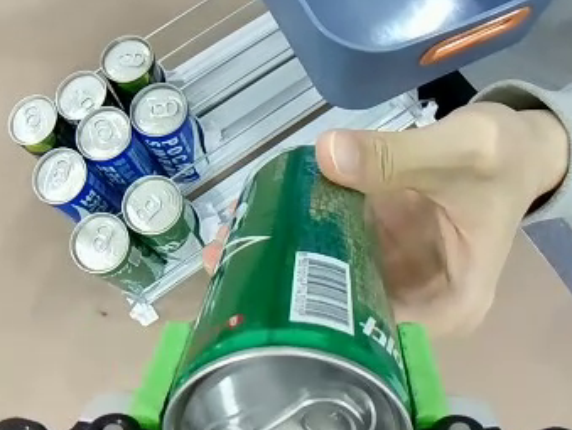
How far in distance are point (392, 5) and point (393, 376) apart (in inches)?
14.88

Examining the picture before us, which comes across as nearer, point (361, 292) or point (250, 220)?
point (361, 292)

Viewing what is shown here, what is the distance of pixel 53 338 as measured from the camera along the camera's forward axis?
0.610 meters

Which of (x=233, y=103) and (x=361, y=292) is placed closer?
(x=361, y=292)

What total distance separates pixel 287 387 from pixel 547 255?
158.9 cm

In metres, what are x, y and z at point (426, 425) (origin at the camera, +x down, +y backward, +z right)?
(0.040, -0.109, 0.027)

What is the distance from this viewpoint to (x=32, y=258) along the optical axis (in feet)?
2.077

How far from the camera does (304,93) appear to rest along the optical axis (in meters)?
0.664

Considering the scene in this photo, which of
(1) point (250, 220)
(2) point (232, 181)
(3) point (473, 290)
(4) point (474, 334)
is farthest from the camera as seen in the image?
(2) point (232, 181)

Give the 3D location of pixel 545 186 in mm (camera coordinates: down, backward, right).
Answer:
(-12, -263, 120)

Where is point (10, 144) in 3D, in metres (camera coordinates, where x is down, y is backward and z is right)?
(-0.082, -0.670, -0.328)

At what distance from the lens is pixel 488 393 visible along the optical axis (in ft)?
1.895

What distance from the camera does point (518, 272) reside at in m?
0.608

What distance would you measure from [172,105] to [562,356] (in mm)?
465

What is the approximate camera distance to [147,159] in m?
0.559

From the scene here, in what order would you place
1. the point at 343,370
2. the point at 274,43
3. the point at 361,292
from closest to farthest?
the point at 343,370
the point at 361,292
the point at 274,43

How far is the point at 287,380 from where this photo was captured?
104 mm

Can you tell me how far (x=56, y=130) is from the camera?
1.780 ft

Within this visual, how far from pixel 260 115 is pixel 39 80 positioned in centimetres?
28.2

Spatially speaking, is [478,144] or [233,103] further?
[233,103]

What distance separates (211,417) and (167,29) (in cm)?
66.0

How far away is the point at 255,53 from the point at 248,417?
0.616 meters

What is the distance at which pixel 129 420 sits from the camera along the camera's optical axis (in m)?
0.106
